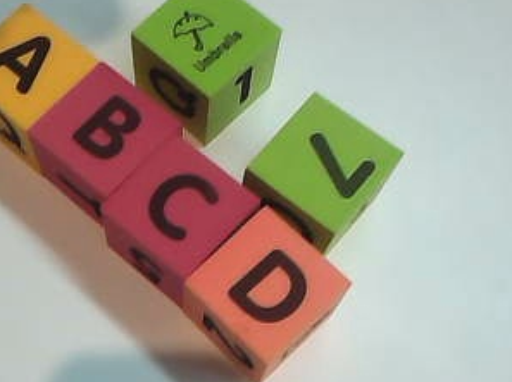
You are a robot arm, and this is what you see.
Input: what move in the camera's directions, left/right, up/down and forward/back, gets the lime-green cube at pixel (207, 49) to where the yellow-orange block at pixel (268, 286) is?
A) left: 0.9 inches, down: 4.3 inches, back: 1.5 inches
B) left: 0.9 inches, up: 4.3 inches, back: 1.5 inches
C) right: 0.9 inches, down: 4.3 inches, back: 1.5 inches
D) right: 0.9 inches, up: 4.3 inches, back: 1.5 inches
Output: C) right: 0.9 inches, down: 4.3 inches, back: 1.5 inches
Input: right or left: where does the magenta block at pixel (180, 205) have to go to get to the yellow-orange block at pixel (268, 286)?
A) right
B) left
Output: A) right
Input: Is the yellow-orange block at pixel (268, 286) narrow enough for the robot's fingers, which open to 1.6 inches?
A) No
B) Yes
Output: A) No
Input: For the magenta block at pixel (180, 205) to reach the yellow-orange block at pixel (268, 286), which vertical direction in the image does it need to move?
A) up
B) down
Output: B) down
